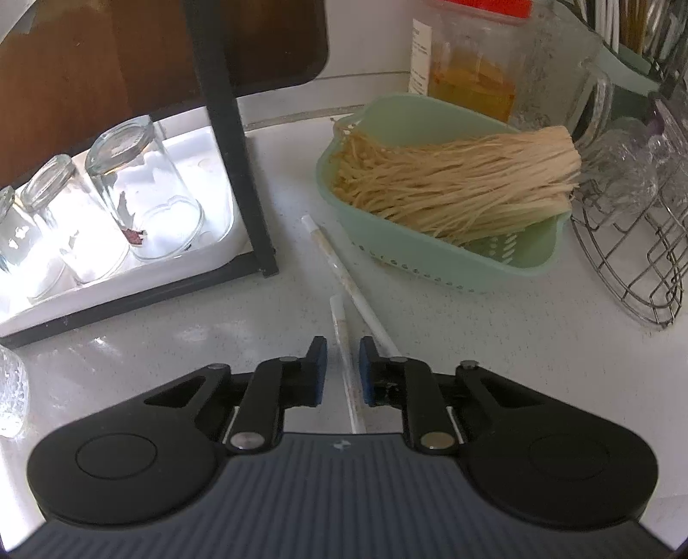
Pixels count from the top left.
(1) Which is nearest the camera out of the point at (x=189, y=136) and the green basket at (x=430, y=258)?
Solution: The green basket at (x=430, y=258) is in front.
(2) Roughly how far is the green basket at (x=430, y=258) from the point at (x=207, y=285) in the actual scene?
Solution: approx 0.137 m
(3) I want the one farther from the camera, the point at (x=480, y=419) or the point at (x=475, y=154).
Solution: The point at (x=475, y=154) is the more distant one.
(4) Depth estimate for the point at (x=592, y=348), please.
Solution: 0.177 m, roughly.
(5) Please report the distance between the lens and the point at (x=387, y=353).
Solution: Depth: 0.179 m.
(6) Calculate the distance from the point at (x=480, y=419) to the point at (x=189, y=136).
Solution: About 0.309 m.
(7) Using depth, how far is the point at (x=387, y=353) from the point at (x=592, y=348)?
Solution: About 0.156 m.
